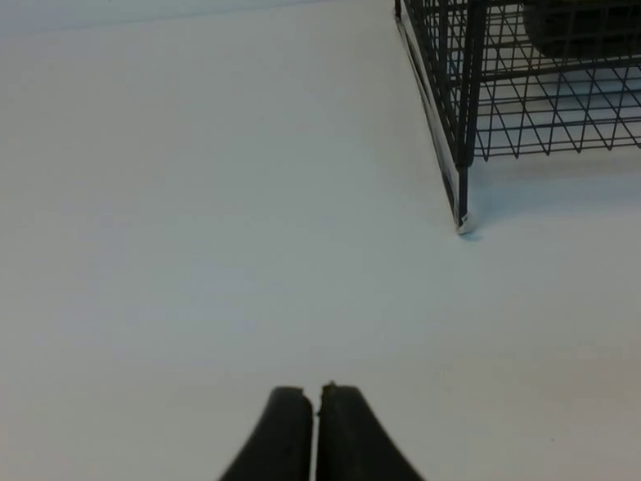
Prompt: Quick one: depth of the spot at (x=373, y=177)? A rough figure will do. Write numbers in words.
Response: forty centimetres

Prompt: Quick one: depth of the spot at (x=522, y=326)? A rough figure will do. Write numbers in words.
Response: thirty-one centimetres

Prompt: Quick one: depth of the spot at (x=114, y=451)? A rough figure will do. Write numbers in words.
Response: twenty-eight centimetres

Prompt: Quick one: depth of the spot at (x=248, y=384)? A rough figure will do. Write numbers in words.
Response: thirty centimetres

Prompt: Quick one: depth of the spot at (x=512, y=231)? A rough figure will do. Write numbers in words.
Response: thirty-five centimetres

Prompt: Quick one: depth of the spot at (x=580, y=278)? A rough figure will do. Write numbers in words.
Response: thirty-three centimetres

